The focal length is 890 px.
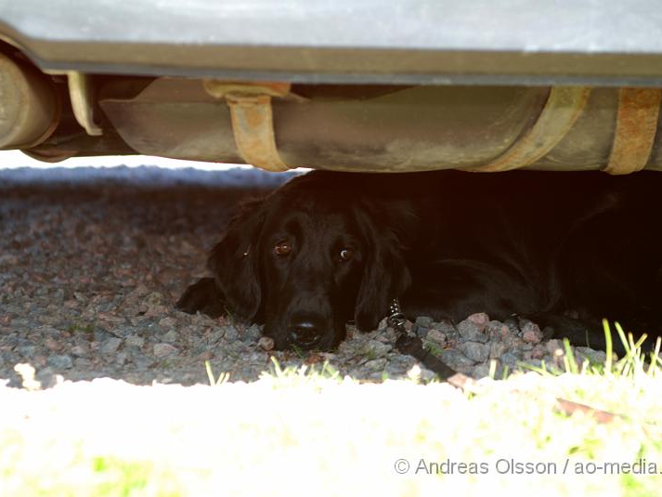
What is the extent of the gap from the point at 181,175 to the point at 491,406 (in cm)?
558

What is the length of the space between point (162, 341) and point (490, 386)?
121 cm

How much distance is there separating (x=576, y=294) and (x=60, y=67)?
2.25 m

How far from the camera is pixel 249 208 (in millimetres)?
3699

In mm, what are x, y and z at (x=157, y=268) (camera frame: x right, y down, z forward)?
(-814, 91, 4149)

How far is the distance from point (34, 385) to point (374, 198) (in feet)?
5.72

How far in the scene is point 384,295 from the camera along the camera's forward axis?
3.40 meters

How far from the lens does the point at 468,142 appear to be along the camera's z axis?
225 centimetres

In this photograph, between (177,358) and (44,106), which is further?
(177,358)

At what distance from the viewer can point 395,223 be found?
359 cm

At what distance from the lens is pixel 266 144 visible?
2.22 m

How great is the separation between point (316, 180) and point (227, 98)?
1.51 meters

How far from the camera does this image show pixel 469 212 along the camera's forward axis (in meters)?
3.64

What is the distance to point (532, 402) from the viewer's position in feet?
6.62

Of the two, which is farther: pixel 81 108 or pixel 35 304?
pixel 35 304

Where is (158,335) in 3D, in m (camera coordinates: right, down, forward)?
(-0.58, 0.29, 2.97)

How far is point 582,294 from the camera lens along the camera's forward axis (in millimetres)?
3394

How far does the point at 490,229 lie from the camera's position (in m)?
3.65

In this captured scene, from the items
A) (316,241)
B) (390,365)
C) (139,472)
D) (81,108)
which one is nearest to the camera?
(139,472)

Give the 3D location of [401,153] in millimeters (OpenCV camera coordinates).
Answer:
(181, -243, 2273)

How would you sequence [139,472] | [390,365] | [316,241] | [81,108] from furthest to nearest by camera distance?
1. [316,241]
2. [390,365]
3. [81,108]
4. [139,472]

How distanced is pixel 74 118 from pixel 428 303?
4.95 ft

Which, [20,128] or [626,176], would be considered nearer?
[20,128]
